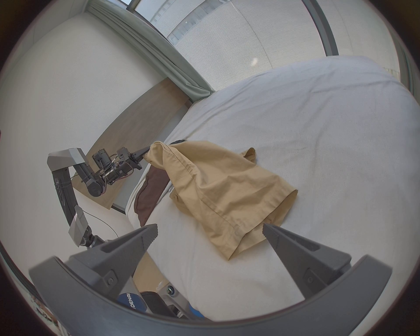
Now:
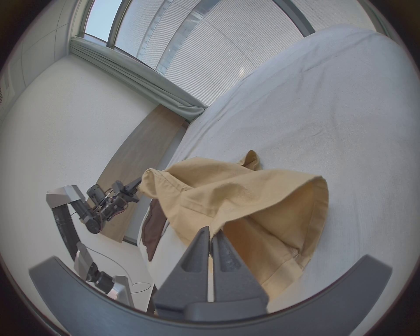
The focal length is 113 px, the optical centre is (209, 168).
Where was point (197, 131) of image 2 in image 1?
[201, 114]
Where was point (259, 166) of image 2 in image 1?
[254, 160]
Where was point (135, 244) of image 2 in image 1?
[123, 212]
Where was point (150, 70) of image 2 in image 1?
[165, 42]
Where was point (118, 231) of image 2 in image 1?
[108, 197]
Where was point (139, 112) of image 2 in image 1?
[145, 82]
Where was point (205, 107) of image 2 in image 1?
[212, 92]
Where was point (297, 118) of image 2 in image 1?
[292, 132]
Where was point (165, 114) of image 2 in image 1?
[171, 89]
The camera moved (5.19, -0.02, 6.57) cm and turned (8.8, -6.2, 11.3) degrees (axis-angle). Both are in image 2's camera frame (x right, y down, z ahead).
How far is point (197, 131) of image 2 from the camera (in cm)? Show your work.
Same point in image 1: (201, 114)
Lens distortion: small
Without the rotation = (201, 114) rotated by (-8.8, 6.2, -11.3) degrees = (205, 135)
Shift in x = 205 - 197 = 8 px, too small to triangulate
Depth: about 84.3 cm
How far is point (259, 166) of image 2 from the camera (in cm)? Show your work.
Same point in image 1: (254, 160)
Lens distortion: small
Without the rotation = (254, 160) rotated by (-8.8, 6.2, -11.3) degrees = (268, 167)
Shift in x = 268 - 259 = 9 px, too small to triangulate
Depth: about 22.3 cm
